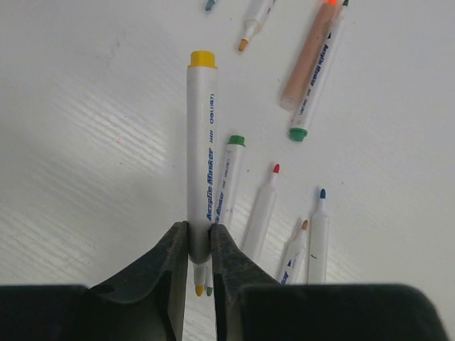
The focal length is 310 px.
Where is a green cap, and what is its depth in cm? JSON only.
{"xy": [298, 135], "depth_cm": 22.4}
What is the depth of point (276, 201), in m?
0.23
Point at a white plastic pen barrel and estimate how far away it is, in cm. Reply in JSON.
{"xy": [202, 71], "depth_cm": 12.9}
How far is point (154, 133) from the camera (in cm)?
20.9
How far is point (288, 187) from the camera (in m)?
0.23
